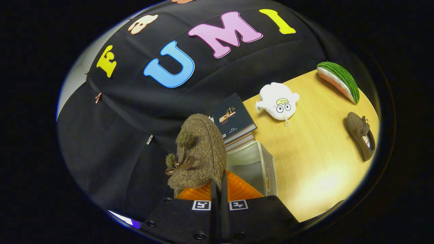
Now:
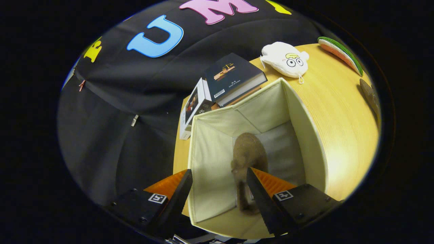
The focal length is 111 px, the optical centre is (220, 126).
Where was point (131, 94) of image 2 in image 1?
[148, 116]
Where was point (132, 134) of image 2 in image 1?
[147, 151]
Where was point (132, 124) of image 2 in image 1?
[147, 143]
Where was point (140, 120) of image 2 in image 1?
[155, 140]
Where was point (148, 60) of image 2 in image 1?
[164, 88]
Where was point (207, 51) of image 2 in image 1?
[215, 87]
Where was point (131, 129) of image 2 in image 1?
[145, 146]
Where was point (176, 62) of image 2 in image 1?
[189, 95]
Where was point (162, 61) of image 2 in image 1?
[177, 92]
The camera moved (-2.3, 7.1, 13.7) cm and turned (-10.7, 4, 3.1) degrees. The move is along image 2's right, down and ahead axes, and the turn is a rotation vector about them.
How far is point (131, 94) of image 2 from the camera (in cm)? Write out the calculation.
In image 1: (148, 116)
Lens distortion: too large to triangulate
Depth ≈ 59.6 cm
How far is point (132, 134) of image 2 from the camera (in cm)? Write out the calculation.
In image 1: (147, 151)
Lens distortion: too large to triangulate
Depth ≈ 68.0 cm
